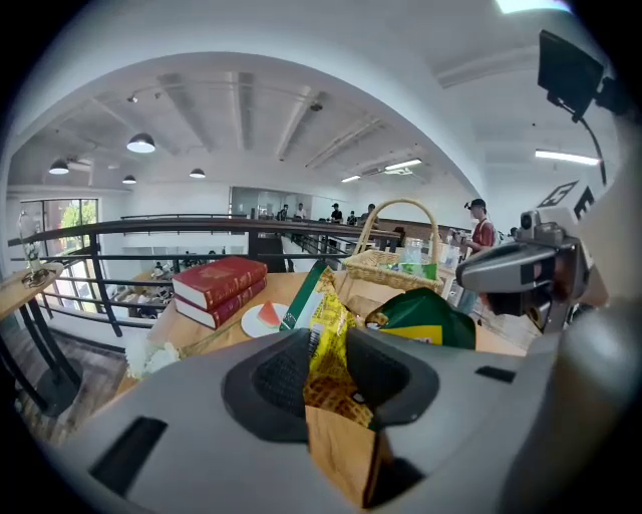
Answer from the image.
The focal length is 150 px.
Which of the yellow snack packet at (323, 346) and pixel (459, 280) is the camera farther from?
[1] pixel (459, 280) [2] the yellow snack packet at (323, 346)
[1]
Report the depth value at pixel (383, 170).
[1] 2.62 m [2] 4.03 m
[2]
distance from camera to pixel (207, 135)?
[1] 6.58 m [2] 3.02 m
[2]
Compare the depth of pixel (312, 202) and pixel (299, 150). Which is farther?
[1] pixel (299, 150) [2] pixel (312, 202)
[2]
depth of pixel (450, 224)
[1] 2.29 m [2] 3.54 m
[2]
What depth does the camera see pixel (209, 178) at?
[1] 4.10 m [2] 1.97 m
[1]
